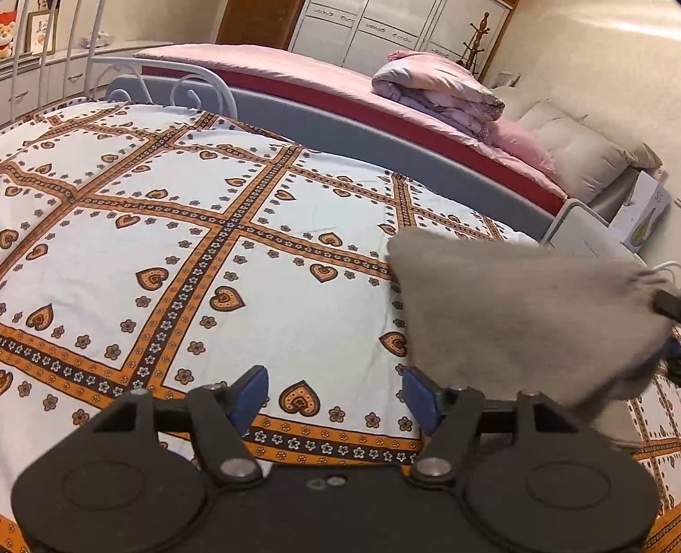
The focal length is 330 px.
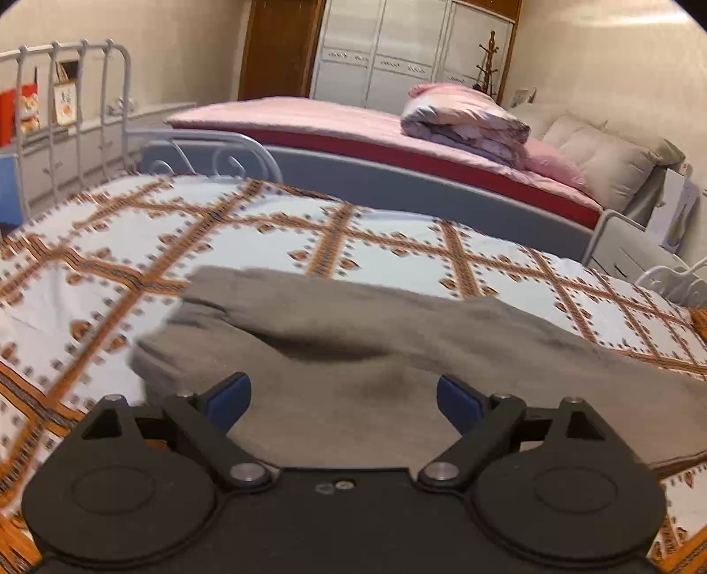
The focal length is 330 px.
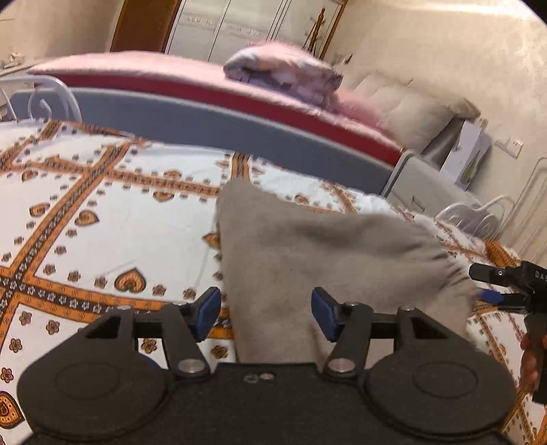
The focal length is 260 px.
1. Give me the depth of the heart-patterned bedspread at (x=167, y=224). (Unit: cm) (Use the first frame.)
28.7 centimetres
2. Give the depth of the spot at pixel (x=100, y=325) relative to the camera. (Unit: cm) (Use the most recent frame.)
7.5 centimetres
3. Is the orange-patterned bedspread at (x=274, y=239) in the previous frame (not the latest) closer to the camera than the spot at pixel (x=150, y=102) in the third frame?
yes
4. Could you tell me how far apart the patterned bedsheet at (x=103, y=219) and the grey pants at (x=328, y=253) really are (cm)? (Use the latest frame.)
22.8 centimetres
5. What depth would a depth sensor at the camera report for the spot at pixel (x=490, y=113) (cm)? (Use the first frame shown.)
114.3 centimetres
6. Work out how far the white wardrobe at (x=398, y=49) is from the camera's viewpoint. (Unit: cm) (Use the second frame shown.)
287.9 centimetres
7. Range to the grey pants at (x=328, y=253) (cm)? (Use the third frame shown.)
23.4 centimetres
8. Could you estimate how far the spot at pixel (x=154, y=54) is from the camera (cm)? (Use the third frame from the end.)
91.7 centimetres
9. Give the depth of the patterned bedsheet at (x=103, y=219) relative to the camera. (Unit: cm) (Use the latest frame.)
22.0 centimetres
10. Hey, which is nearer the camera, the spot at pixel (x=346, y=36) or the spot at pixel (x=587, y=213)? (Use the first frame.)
the spot at pixel (x=587, y=213)
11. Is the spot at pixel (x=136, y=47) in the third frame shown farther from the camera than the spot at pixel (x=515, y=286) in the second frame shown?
yes
